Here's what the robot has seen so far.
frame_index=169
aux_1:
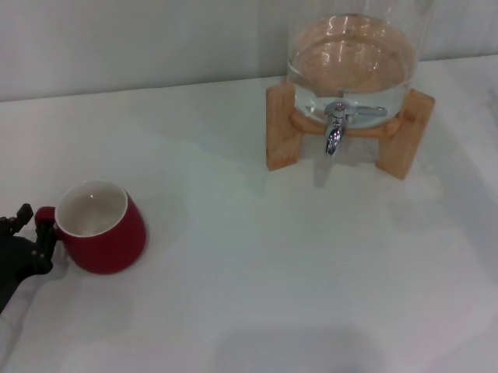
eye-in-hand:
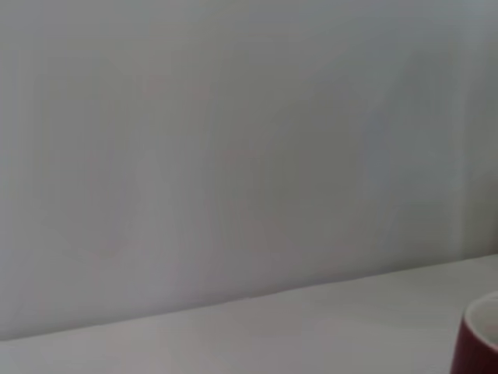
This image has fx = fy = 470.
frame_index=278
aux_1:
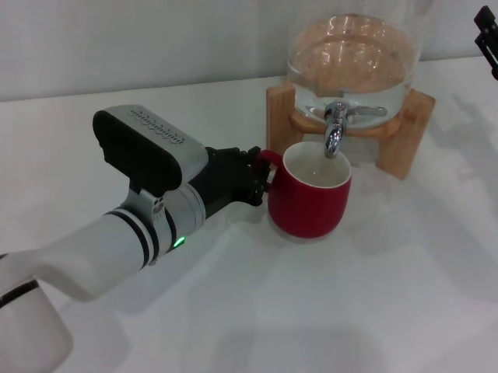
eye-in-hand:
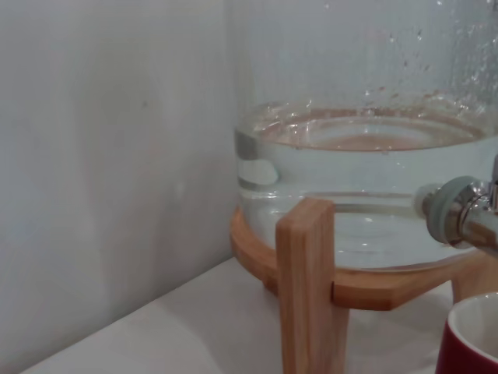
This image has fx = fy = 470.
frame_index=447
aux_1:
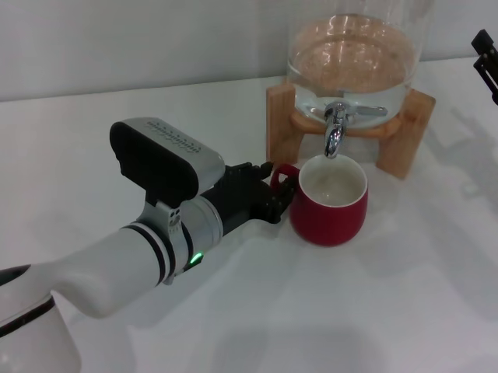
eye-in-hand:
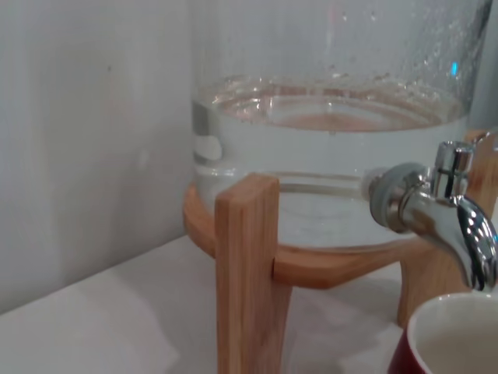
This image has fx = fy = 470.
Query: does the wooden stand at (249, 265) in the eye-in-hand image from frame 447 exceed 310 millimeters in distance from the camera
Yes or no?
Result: No
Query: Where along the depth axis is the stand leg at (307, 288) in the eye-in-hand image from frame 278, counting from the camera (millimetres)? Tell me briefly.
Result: Looks like 202 millimeters.
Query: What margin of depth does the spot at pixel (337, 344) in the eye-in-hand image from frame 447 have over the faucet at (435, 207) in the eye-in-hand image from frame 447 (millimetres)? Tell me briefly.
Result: by 119 millimeters
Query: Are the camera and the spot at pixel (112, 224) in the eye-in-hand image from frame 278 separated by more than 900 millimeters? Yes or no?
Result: No
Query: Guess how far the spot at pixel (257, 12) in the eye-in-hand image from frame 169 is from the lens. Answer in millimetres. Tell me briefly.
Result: Roughly 408 millimeters.
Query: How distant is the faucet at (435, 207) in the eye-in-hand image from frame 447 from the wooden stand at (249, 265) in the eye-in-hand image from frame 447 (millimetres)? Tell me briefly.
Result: The distance is about 83 millimeters.
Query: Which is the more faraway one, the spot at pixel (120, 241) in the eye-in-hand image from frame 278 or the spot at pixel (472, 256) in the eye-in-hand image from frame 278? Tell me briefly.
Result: I'd go with the spot at pixel (120, 241) in the eye-in-hand image from frame 278.
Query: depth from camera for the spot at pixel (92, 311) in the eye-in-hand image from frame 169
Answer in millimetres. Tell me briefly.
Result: Its depth is about 419 millimeters.
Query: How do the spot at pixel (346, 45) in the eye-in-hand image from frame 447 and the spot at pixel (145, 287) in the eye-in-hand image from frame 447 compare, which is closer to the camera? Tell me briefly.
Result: The spot at pixel (346, 45) in the eye-in-hand image from frame 447 is in front.
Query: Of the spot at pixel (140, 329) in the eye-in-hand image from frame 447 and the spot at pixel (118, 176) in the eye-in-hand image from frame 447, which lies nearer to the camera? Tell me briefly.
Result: The spot at pixel (140, 329) in the eye-in-hand image from frame 447 is closer.
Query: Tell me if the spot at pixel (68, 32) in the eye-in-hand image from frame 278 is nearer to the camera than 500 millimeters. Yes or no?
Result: Yes
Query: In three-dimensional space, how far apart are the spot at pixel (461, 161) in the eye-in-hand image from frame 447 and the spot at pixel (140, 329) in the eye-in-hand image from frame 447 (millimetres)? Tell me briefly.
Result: Just about 233 millimeters.
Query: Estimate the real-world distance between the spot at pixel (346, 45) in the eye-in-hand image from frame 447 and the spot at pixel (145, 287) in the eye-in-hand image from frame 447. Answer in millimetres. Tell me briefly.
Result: roughly 249 millimeters
